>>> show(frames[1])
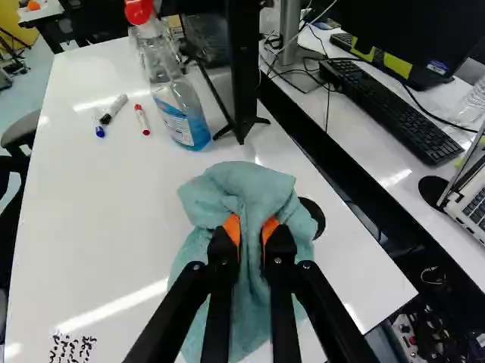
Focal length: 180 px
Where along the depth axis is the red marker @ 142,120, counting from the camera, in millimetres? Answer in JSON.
{"estimate_mm": 464}
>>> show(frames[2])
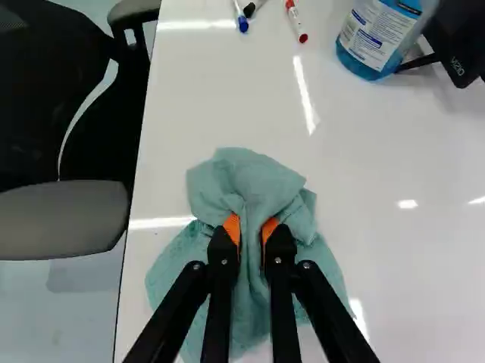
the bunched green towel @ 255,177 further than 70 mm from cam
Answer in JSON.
{"estimate": true}
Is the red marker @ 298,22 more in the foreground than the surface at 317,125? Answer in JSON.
{"estimate": false}
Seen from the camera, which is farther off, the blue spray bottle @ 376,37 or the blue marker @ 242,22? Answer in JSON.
{"estimate": "blue marker"}
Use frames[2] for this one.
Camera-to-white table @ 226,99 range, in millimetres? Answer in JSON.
{"estimate_mm": 285}
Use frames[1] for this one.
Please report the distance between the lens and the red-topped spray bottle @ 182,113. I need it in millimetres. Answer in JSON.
{"estimate_mm": 342}
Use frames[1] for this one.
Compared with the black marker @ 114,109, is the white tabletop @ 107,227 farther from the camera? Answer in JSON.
{"estimate": false}
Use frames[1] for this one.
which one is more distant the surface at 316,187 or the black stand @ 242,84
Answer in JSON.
{"estimate": "surface at 316,187"}
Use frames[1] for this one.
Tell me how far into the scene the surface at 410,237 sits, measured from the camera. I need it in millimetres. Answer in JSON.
{"estimate_mm": 350}
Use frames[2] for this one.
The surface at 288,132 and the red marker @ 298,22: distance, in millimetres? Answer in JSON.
{"estimate_mm": 246}
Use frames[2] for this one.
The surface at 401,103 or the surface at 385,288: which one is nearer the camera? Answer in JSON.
{"estimate": "surface at 385,288"}
